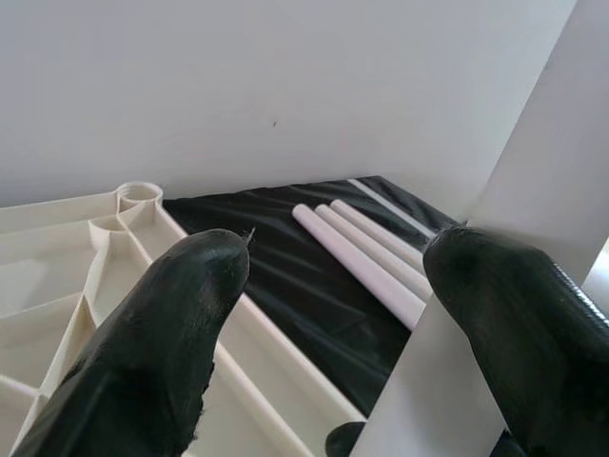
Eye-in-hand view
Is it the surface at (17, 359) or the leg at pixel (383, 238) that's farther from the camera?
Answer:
The leg at pixel (383, 238).
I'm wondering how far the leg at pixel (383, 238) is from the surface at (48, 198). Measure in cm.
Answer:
42.9 centimeters.
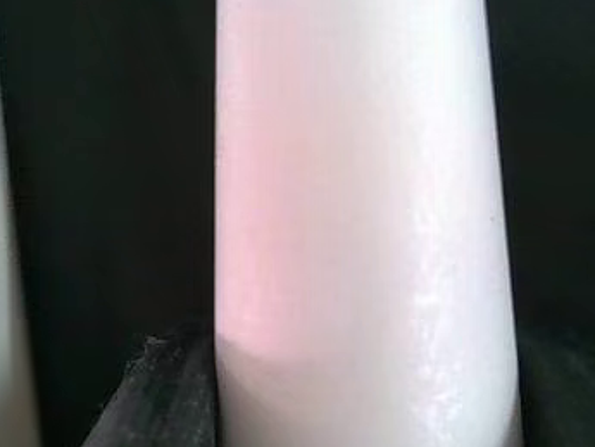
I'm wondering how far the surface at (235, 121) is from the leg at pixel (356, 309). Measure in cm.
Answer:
2.7 centimeters.
